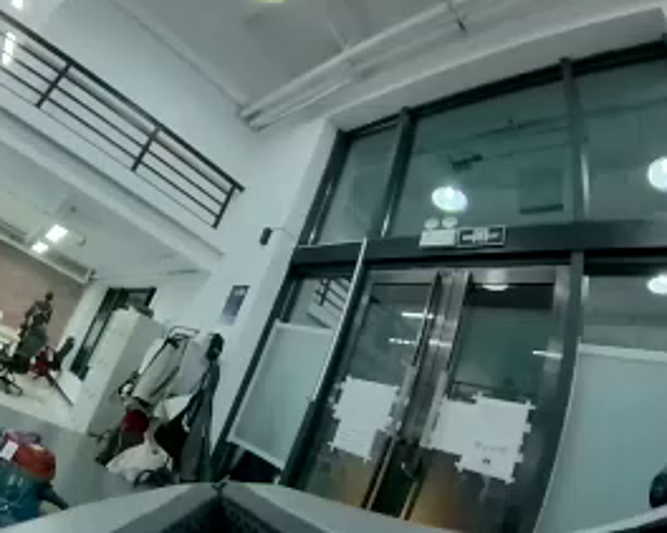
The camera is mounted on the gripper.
> Point to a railing, then give the depth in feet.
(6, 49), 9.9 feet
> Find the distance between the point at (3, 117) and the camera.
About 9.2 feet.
> between the point at (195, 175) and the point at (397, 423) which is further from camera
The point at (195, 175).
